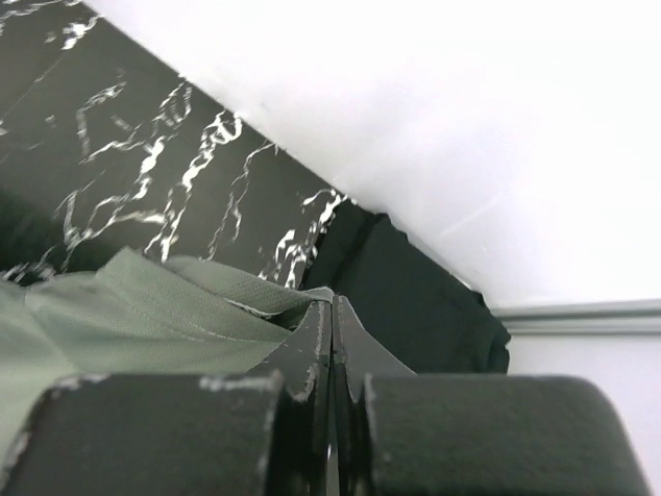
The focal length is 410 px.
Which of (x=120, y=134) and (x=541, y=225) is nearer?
(x=120, y=134)

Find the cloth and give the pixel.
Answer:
(206, 300)

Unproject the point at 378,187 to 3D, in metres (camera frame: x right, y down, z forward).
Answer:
(0.048, -0.061, 0.409)

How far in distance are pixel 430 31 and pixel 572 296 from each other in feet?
1.12

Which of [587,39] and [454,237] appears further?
[454,237]

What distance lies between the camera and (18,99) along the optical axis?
299 millimetres

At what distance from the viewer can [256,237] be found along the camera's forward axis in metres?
0.38

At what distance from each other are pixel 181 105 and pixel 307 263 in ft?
0.60

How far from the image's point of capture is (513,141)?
11.52 inches

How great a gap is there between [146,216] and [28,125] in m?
0.10

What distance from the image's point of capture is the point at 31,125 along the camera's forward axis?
0.986ft

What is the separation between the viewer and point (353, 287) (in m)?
0.38

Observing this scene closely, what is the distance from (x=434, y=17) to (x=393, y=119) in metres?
0.09

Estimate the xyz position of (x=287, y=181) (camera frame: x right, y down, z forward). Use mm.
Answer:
(-43, -66, 409)

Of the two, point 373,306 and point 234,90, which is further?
point 373,306

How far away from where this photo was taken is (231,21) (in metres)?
0.29

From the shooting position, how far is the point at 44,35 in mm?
316

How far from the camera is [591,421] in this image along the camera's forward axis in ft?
0.10
